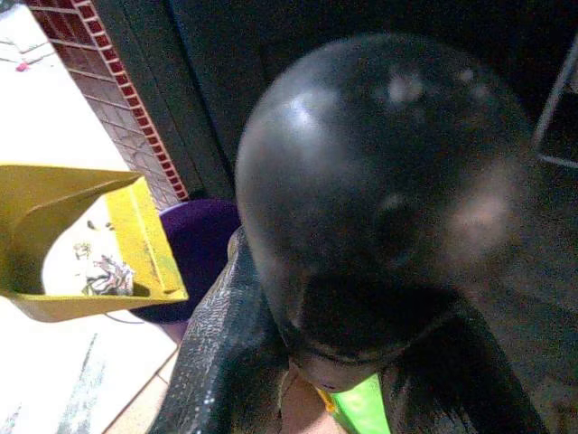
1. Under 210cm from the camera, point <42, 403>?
yes
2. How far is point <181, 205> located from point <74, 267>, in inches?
The segment joining point <181, 205> and point <74, 267> has a length of 10.4in.
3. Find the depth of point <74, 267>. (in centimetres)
The range from the camera to point <74, 267> is 55.7cm.
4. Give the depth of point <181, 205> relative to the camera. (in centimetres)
Looking through the camera, point <181, 205> is about 78.4cm away.
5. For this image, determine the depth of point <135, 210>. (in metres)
Point <135, 210> sits 0.677m from the camera.
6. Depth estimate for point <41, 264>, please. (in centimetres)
Along the camera's viewing axis, point <41, 264> is 56.4cm out.
